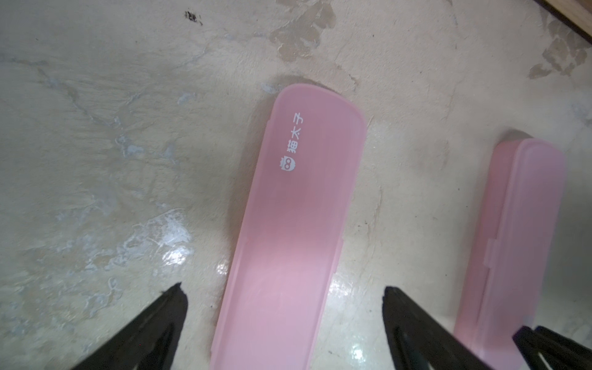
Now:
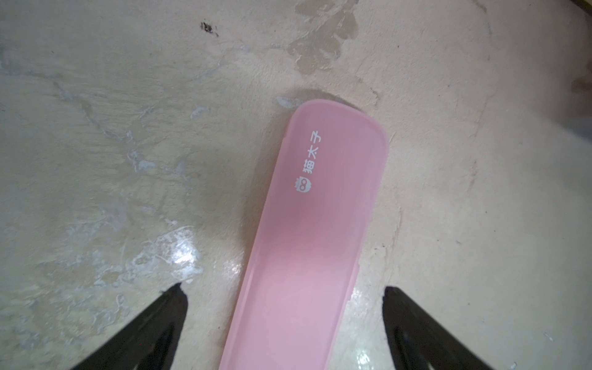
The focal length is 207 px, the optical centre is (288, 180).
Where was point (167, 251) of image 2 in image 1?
[158, 234]
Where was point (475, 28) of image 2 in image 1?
[443, 19]
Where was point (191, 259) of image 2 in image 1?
[181, 241]
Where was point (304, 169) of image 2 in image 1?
[288, 149]
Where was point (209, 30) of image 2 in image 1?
[193, 19]
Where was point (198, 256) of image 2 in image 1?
[189, 237]
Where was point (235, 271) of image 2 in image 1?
[225, 251]
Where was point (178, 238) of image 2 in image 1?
[169, 220]
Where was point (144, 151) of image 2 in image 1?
[132, 136]
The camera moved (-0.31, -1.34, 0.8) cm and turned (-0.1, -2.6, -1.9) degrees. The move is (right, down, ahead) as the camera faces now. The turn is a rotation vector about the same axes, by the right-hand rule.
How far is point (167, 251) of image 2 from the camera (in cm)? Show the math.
In image 1: (158, 234)
Lens distortion: small
Without the rotation = (158, 234) rotated by (0.1, 2.6, 1.9) degrees = (169, 228)
Shift in y = 228 - 251 = -23 px
Pixels from centre = 228 - 180 = 48 px
Depth = (focal length * move down - pixels from centre * move ahead) / shift = (207 * (-1.34) - 48 * 0.8) / (-23) = (-277.38 - 38.4) / (-23) = -315.78 / (-23) = 13.7 cm
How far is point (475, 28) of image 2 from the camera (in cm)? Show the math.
In image 1: (443, 19)
Lens distortion: small, but non-square pixels can throw off triangulation
Depth ≈ 17.3 cm
